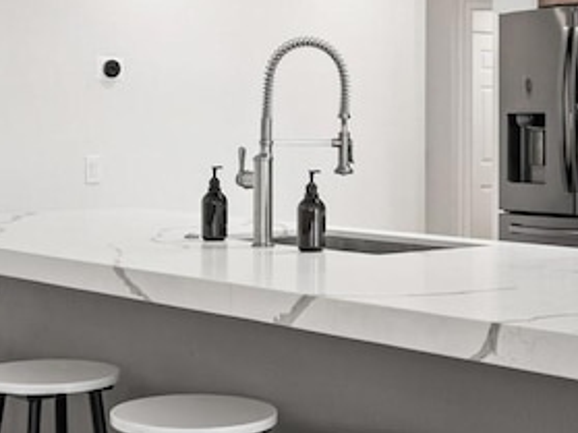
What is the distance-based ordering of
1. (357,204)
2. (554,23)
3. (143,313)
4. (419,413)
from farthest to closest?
1. (357,204)
2. (554,23)
3. (143,313)
4. (419,413)

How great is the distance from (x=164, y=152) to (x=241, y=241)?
2.52 metres

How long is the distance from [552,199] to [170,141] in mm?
1792

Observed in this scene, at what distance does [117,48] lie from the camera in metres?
5.67

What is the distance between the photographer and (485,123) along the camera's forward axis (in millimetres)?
7515

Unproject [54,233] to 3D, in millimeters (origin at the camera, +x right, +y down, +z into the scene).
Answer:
(-635, 46, 3642)

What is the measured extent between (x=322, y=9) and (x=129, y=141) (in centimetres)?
123

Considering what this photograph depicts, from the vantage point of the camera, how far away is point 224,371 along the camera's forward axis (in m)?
3.06

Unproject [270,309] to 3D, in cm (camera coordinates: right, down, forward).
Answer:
(-3, 17, 233)

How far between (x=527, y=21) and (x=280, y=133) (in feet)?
5.28

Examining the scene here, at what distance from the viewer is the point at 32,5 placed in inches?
214

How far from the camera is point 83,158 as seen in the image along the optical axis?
18.3 feet

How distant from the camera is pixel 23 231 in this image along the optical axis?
3.74 meters

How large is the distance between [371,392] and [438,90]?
492 cm

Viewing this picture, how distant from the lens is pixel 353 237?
3.59m

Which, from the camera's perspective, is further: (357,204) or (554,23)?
(357,204)

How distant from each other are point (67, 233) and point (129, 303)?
0.32 m

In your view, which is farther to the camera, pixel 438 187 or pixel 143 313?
pixel 438 187

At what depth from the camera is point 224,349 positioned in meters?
3.06

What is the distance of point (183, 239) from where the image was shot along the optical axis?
3.42 m

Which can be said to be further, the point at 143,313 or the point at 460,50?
the point at 460,50

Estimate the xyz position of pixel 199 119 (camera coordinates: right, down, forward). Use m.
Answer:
(-0.40, -0.44, 5.94)

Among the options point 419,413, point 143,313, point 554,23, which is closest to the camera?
point 419,413
